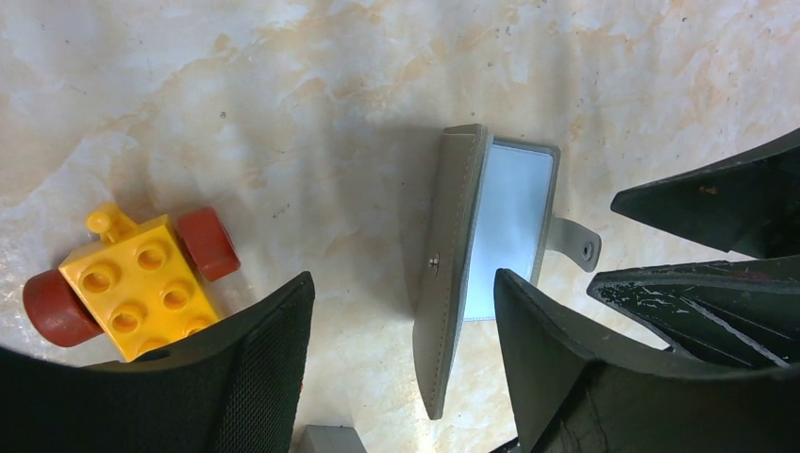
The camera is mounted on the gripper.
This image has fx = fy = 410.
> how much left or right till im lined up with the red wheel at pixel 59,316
Left 10.9 cm
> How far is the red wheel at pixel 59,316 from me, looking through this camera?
12.7 cm
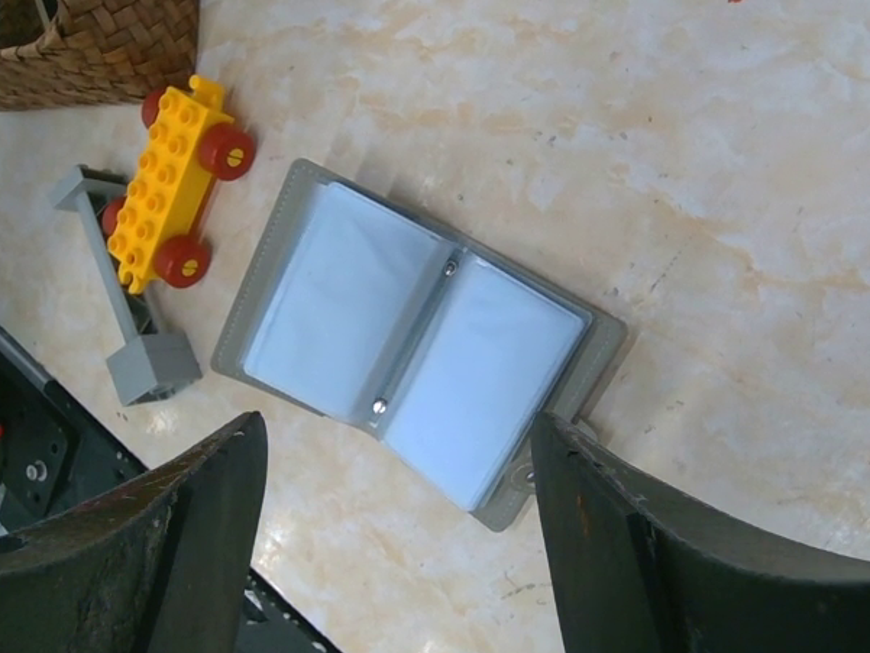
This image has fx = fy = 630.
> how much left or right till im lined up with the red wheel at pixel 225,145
Left 9.1 cm
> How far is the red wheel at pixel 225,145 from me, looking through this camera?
31.2 cm
